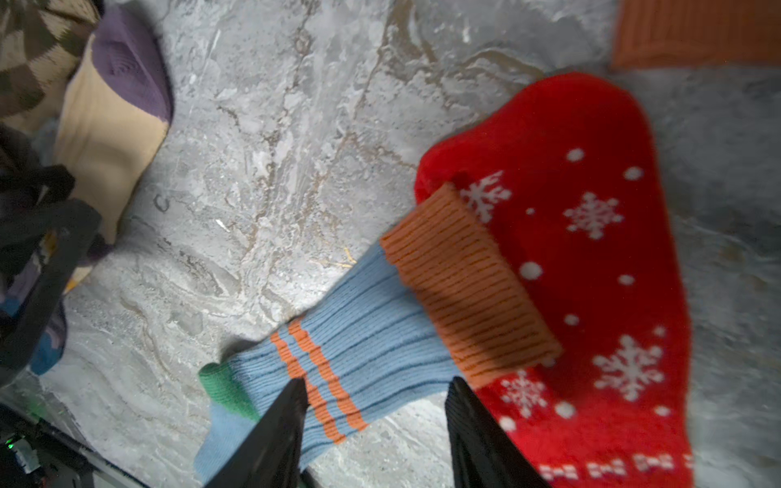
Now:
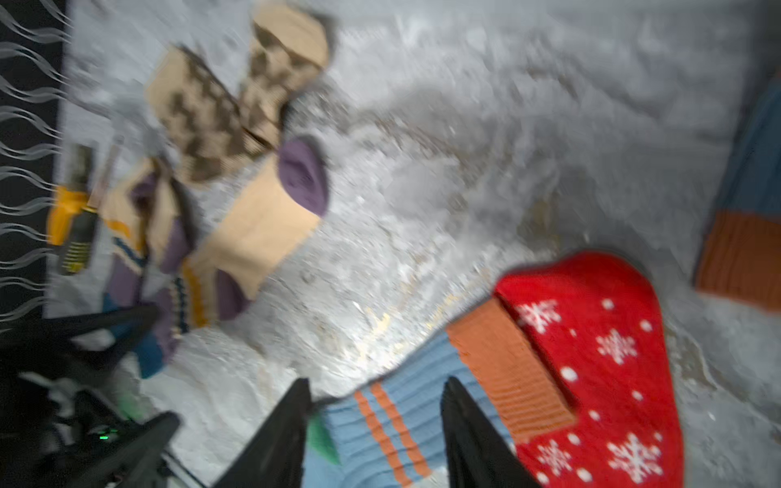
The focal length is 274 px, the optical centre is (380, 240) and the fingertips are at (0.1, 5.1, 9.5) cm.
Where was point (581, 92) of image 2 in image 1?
out of view
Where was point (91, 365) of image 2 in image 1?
out of view
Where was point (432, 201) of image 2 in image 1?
[273, 50]
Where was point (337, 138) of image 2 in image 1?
out of view
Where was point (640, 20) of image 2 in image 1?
out of view
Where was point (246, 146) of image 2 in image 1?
[49, 29]
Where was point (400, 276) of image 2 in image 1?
[258, 170]
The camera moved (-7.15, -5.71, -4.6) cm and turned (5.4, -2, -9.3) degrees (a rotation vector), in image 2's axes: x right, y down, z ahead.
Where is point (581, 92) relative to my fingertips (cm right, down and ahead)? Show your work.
Match in image 1: out of view, so can't triangulate
Depth by eye ~ 16.0 cm
Right of the camera ~ 11.8 cm
Down from the camera ~ -8.1 cm
From the fingertips = (right, down, depth) - fingertips = (11.8, -8.1, 16.0) - (0.1, 5.1, 9.5) = (11.7, -13.2, 6.5) cm
Between the fingers? no
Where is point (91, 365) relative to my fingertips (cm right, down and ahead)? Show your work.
Match in image 1: out of view, so can't triangulate
Depth by eye ~ 21.3 cm
Right of the camera ~ -22.5 cm
Down from the camera ~ 9.2 cm
From the fingertips = (right, down, depth) - fingertips = (-22.5, 9.2, 21.3) - (0.1, 5.1, 9.5) = (-22.6, 4.1, 11.8) cm
Between the fingers? no
